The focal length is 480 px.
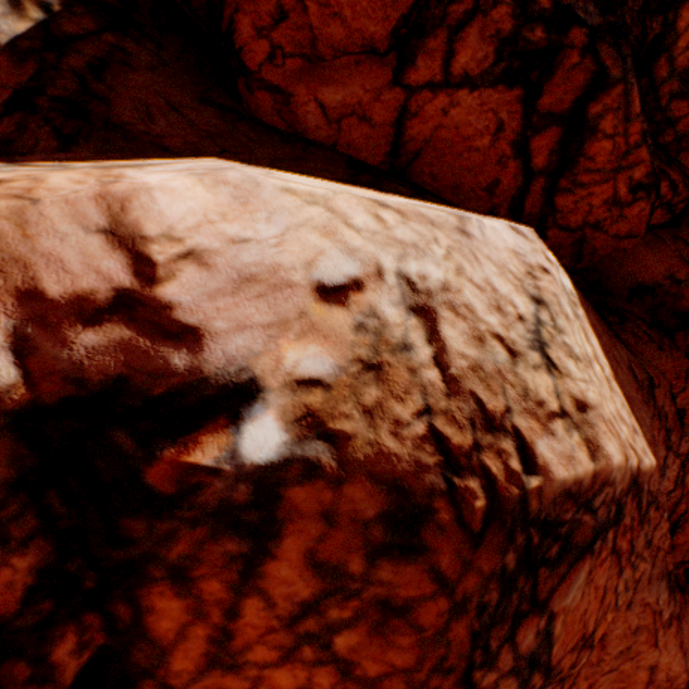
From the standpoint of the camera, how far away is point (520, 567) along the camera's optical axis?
168 inches

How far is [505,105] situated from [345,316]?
893 cm

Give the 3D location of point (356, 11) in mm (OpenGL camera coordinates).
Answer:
(262, 7148, -10715)

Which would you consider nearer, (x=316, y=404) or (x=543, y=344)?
(x=316, y=404)

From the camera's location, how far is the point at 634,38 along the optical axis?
11.0m

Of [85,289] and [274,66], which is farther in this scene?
[274,66]

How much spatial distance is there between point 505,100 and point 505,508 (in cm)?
992

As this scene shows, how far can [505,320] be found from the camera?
5.43 metres

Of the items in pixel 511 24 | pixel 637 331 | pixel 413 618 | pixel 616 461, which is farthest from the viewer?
pixel 637 331

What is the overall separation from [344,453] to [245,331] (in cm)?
134

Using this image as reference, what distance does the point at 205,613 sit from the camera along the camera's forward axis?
146 inches

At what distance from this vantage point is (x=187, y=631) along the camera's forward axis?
3.74 metres

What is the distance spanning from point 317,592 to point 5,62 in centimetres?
1033

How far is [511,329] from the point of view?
5399mm

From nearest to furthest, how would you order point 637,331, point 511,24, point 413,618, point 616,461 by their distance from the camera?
point 413,618
point 616,461
point 511,24
point 637,331

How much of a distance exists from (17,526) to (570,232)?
42.0ft

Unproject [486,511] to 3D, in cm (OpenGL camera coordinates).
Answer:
(117, -138, -386)

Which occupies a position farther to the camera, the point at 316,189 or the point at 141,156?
the point at 141,156

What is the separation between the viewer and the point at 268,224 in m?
4.96

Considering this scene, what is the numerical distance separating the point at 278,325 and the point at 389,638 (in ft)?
9.09

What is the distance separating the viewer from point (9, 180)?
4823 millimetres

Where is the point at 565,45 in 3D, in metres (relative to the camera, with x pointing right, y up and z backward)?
(4.66, 6.25, -10.41)

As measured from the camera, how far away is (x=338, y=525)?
353 cm
